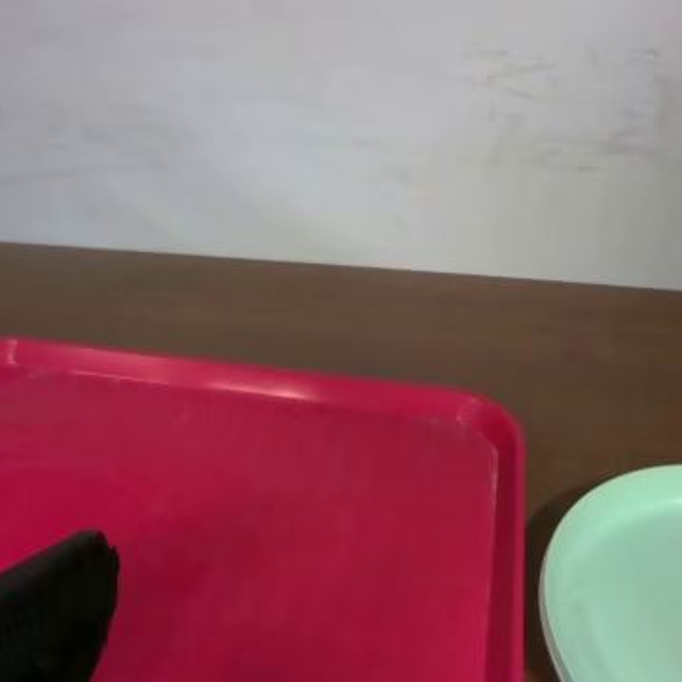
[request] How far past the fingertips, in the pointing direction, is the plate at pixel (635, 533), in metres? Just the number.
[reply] 0.168
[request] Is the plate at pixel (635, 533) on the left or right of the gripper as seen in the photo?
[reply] right
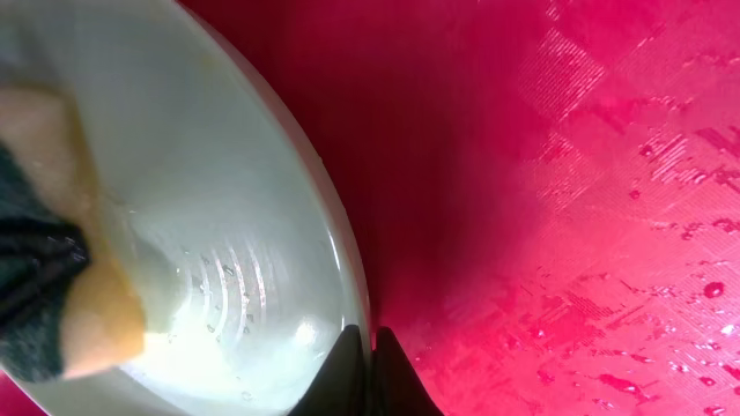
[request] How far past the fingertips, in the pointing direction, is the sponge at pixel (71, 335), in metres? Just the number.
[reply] 0.026
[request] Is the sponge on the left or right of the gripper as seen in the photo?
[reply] left
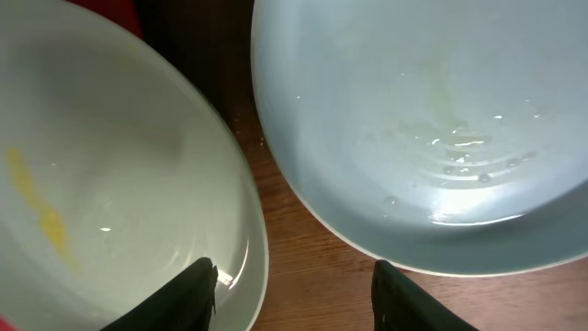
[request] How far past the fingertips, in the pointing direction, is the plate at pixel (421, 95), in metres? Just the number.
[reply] 0.059
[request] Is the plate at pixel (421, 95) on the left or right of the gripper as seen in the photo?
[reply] right
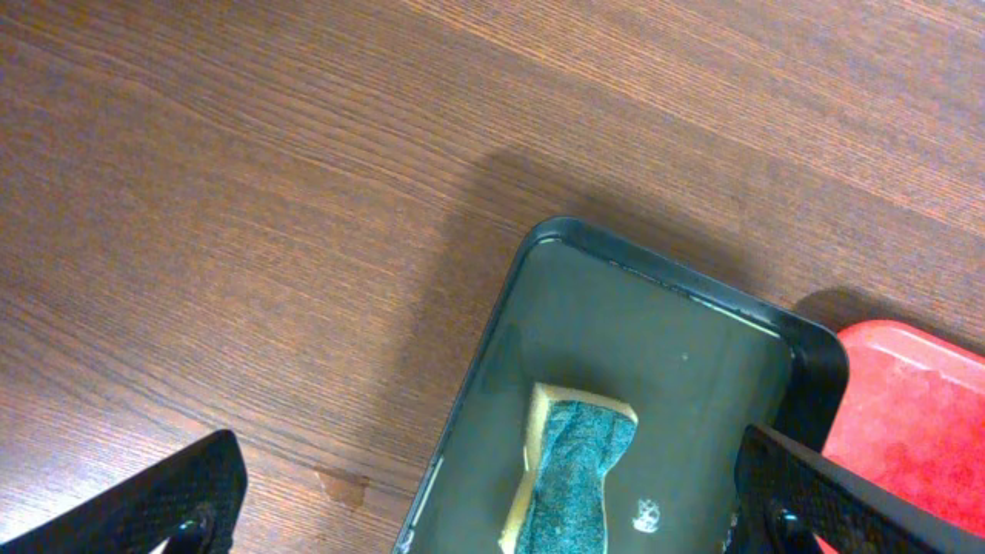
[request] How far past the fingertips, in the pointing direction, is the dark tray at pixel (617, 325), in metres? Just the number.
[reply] 0.181
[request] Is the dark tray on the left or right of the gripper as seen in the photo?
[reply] right
